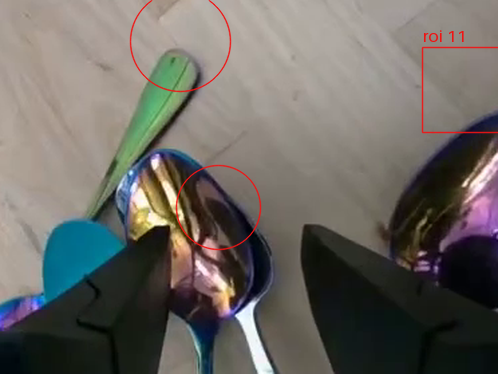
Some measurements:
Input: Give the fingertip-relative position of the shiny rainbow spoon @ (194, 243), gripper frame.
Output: 1 cm left; 0 cm down; 0 cm forward
